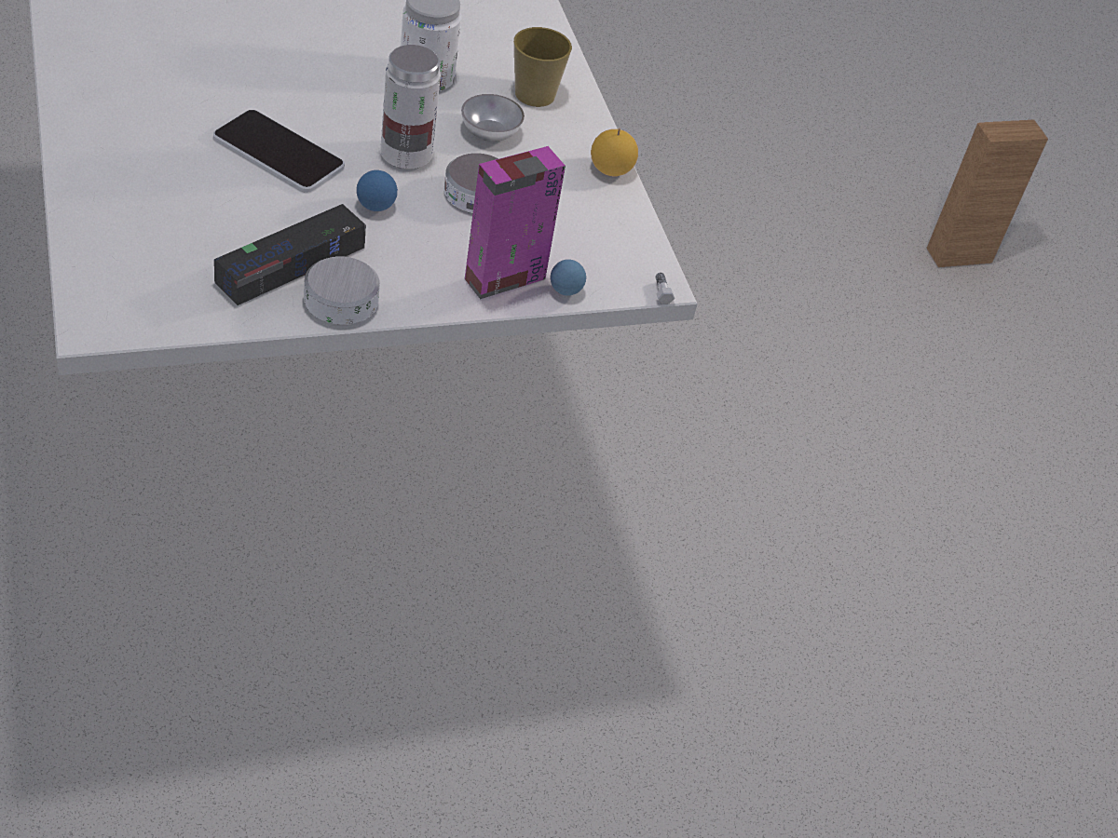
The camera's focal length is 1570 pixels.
In camera coordinates, the spot at pixel [453, 160] has a depth of 6.4 feet.
Comparing the spot at pixel [1027, 817] and the box at [288, 253], the smaller distance from the camera belongs to the box at [288, 253].
The vector from the bolt at [663, 290] to the jar at [410, 106] has a length of 1.3 feet.
